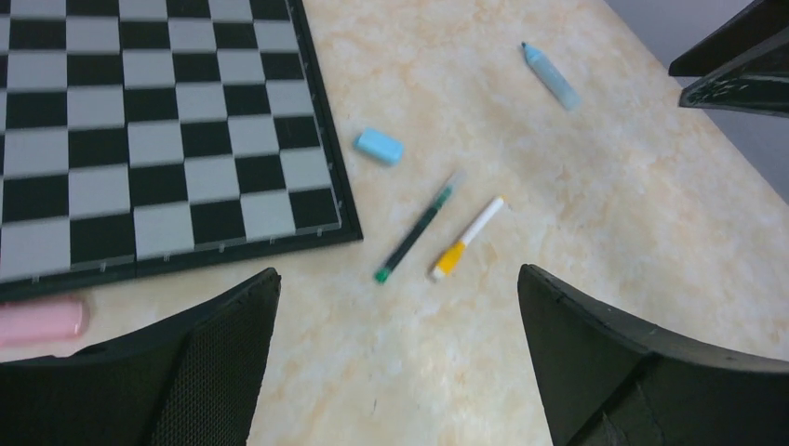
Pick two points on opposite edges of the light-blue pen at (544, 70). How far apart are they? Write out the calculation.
Physical span ~ 10.1 cm
Opposite edges: (522, 43), (575, 106)
Apparent span = sqrt((575 - 522)**2 + (106 - 43)**2) = 82 px
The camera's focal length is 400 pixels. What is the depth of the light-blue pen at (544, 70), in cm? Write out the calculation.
Distance from the camera = focal length * physical span / apparent span = 400 * 10.1 / 82 = 49.3 cm
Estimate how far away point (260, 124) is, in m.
0.334
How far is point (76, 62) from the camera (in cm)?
31.1
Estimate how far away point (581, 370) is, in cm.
9.7
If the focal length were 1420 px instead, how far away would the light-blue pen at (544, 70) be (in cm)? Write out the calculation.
Distance from the camera = focal length * physical span / apparent span = 1420 * 10.1 / 82 = 174.9 cm
